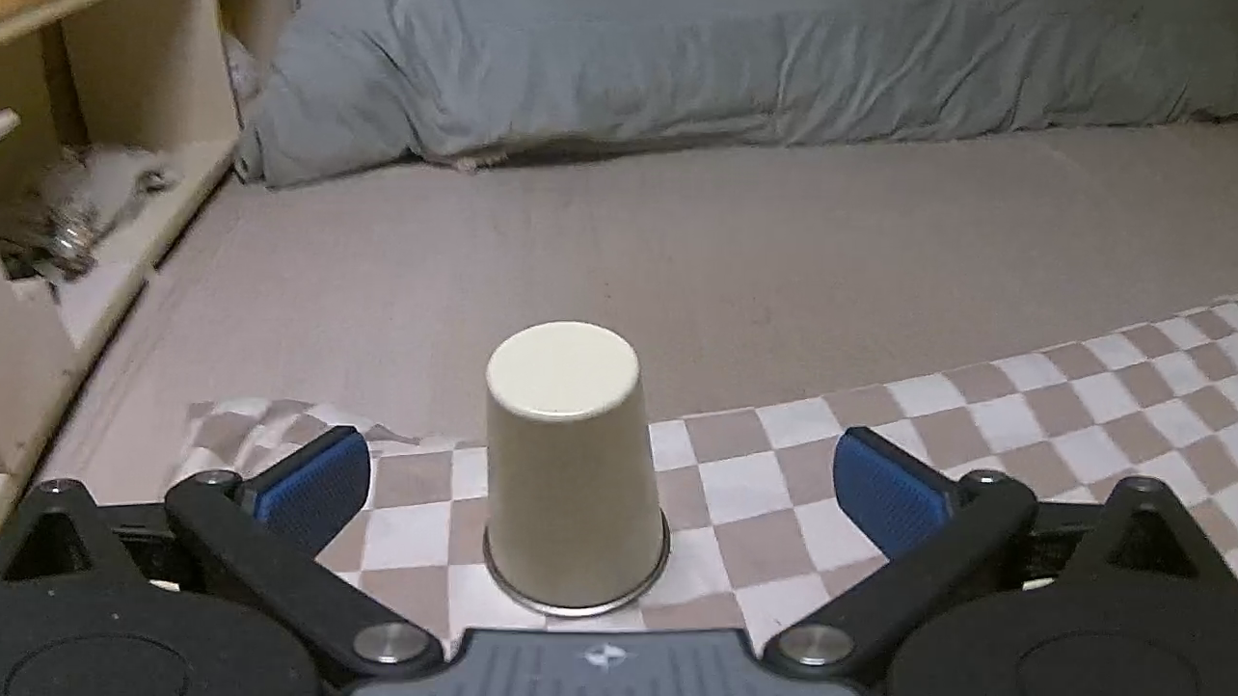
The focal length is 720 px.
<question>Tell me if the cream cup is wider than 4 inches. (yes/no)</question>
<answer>No.</answer>
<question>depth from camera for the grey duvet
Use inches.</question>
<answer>34.9 inches.</answer>
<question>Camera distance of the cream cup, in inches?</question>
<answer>9.9 inches.</answer>
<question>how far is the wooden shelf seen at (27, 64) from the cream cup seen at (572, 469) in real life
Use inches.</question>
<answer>36.0 inches.</answer>
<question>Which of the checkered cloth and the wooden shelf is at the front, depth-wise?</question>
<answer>The checkered cloth.</answer>
